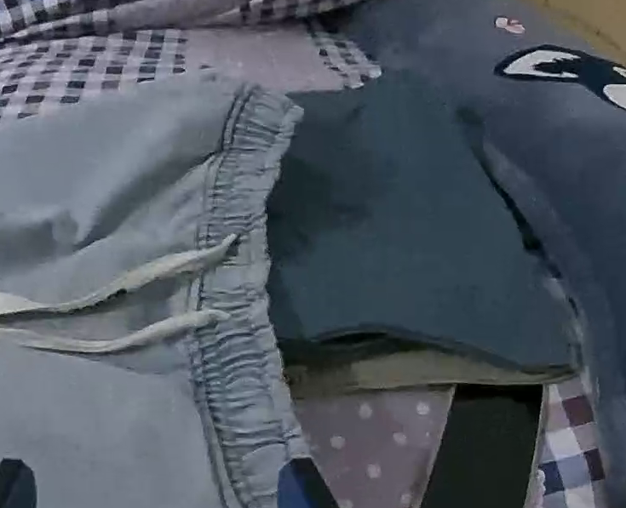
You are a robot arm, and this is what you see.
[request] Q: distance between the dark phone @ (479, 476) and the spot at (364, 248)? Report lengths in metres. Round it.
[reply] Around 0.18 metres, point to point.
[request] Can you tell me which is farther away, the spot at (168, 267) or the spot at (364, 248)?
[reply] The spot at (364, 248) is the more distant one.
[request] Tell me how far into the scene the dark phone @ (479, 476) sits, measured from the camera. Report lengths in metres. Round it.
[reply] Its depth is about 0.31 metres.
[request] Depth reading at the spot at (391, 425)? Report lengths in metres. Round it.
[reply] I'd say 0.33 metres.
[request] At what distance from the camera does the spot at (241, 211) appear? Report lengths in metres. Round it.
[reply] Estimated at 0.36 metres.
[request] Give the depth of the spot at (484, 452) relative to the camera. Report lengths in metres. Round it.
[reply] 0.32 metres or so.
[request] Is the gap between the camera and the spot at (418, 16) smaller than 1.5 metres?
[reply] Yes.
